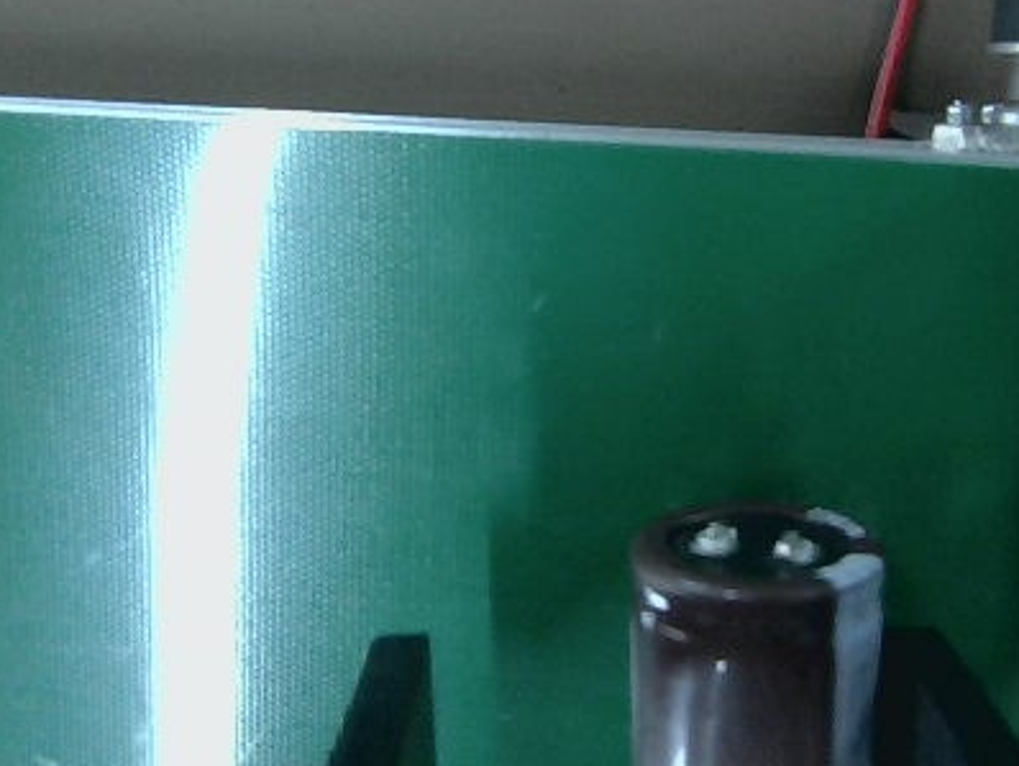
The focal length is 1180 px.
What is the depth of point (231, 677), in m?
0.172
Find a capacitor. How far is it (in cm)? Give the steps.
Pixel: (759, 598)
Edge pixels: (633, 686), (874, 686)
Size in pixels = 874 − 633 = 241 px
Physical size ≈ 2.8 cm
Depth = focal length × physical size / size in pixels = 1180 × 2.8 / 241 = 13.7 cm
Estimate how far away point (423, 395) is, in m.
0.163
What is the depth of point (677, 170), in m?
0.153
